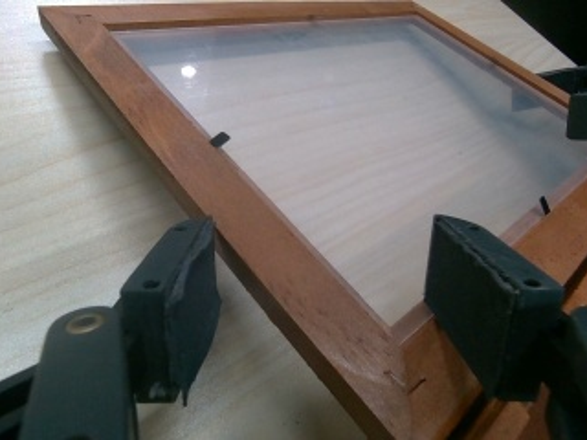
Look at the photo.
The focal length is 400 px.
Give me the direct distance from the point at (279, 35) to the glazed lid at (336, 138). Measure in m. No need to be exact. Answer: Approx. 0.08 meters.
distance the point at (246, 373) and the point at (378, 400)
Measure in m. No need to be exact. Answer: Approx. 0.05 meters.
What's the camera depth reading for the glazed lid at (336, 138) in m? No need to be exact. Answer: Approx. 0.20 meters.
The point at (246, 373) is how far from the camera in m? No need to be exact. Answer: Approx. 0.12 meters.
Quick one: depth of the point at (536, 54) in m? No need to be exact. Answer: Approx. 0.41 meters.
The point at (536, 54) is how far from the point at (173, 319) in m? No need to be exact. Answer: Approx. 0.48 meters.
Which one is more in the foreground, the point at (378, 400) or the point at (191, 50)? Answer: The point at (378, 400).
